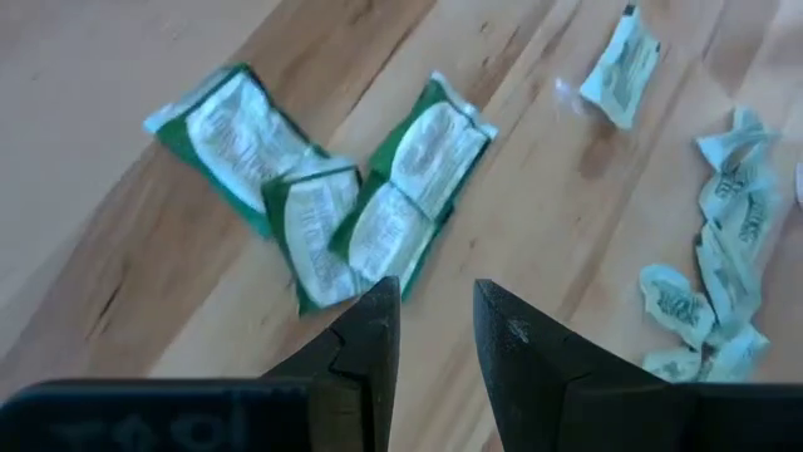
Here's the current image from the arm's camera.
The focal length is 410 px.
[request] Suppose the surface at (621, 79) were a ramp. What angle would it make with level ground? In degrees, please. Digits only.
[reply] 7
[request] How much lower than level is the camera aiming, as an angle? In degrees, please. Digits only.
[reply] 68
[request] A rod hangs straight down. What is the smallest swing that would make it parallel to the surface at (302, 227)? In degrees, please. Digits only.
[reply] 87
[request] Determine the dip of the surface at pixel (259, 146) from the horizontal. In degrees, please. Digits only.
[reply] 0
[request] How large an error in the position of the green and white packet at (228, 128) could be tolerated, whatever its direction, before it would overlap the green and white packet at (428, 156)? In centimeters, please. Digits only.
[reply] 2
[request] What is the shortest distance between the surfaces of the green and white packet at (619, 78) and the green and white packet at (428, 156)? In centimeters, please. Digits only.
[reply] 6
